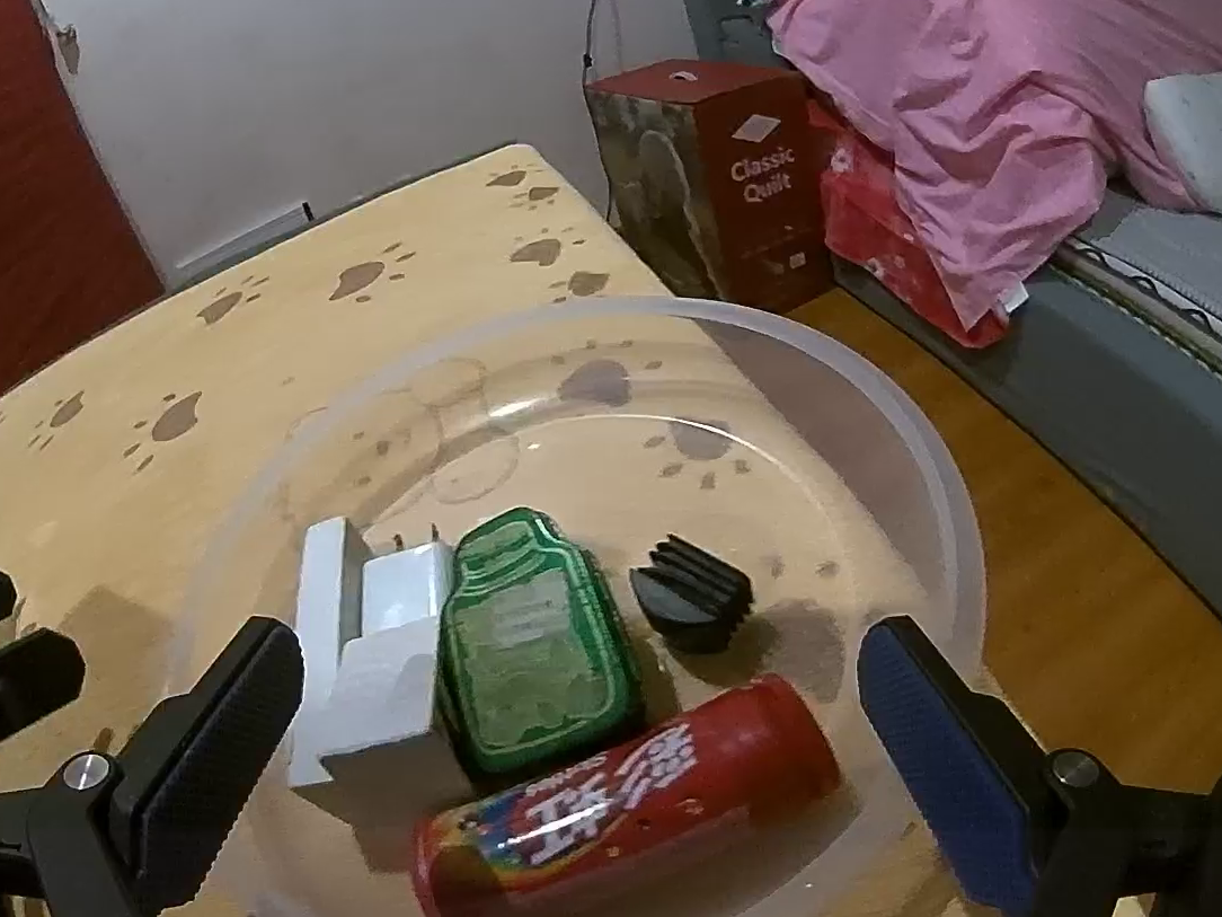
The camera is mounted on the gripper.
> To push the white plug adapter @ <373, 651> toward the black ribbed cap @ <694, 589>, which side of the white plug adapter @ <373, 651> does my hand go on, right or left, from the camera's view?
left
> Dragging a cursor across the photo from the left edge to the right edge, which would it pass first, the white plug adapter @ <373, 651> or the red cylindrical candy can @ <627, 803>?
the white plug adapter
> If the picture loses rows of pixels from its top, does the red cylindrical candy can @ <627, 803> outlast the black ribbed cap @ <694, 589>?
yes
